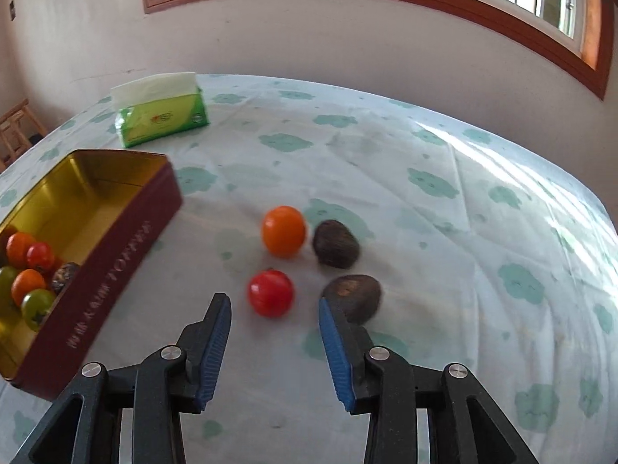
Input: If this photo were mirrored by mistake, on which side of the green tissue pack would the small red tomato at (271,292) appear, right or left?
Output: left
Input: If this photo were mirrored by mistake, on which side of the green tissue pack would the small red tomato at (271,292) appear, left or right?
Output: left
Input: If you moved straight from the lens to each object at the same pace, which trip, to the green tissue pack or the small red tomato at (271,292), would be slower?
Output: the green tissue pack
